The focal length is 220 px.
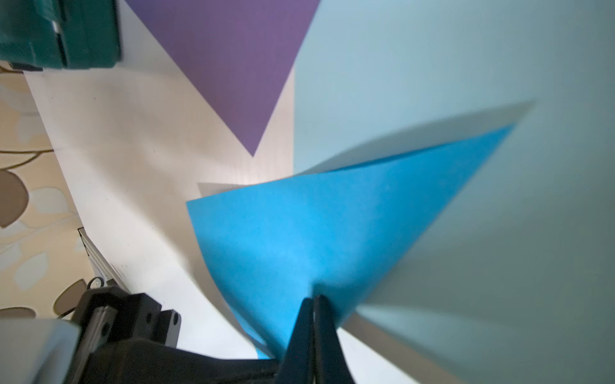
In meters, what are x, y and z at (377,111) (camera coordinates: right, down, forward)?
(0.018, -0.019, 0.055)

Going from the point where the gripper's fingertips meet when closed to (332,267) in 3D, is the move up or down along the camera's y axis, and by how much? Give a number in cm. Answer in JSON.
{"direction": "up", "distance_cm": 2.3}

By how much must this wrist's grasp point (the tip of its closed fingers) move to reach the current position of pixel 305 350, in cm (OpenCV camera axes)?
(-0.2, -0.4, -2.9)

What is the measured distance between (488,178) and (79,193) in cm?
61.5

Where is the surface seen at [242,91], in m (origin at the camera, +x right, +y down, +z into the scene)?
(-0.025, -0.035, 0.081)

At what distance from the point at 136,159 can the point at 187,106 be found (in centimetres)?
9.8

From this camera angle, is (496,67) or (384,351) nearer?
(496,67)

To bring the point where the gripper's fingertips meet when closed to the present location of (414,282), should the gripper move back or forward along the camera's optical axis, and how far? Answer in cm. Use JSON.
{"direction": "back", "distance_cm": 2.9}

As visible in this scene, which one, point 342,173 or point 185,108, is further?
point 185,108

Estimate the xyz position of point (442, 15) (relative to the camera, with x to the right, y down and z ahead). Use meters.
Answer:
(0.027, -0.033, 0.043)

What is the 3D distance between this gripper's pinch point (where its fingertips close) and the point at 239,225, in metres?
0.05

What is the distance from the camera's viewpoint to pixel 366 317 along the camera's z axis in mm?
81

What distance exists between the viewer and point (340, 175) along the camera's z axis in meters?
0.07

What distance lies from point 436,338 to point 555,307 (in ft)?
0.10

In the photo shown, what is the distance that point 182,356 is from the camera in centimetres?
12.1

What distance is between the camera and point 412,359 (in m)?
0.07

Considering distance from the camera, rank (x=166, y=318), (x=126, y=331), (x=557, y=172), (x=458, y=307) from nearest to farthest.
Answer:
(x=557, y=172) < (x=458, y=307) < (x=126, y=331) < (x=166, y=318)

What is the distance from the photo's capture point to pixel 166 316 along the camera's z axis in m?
0.17

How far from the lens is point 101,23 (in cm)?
11.7

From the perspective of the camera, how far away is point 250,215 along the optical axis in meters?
0.10

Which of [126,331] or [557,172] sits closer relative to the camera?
[557,172]

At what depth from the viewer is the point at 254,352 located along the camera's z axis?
0.16 metres

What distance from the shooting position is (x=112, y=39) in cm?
12.4

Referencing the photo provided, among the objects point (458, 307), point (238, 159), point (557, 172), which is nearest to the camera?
point (557, 172)

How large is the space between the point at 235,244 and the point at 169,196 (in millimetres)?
73

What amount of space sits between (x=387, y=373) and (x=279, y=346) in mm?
68

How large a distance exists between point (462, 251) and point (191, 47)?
11.9cm
